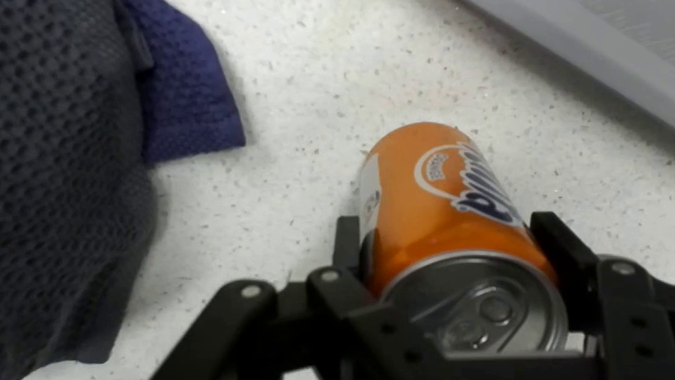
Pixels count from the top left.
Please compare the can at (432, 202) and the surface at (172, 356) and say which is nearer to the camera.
The surface at (172, 356).
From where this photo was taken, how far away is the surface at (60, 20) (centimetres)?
16.2 centimetres.
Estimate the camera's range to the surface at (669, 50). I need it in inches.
7.7 inches.
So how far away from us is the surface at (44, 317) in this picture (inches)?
7.0 inches.
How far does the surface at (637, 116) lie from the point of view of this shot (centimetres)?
20.9 centimetres.
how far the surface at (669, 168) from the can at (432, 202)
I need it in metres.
0.139 metres.
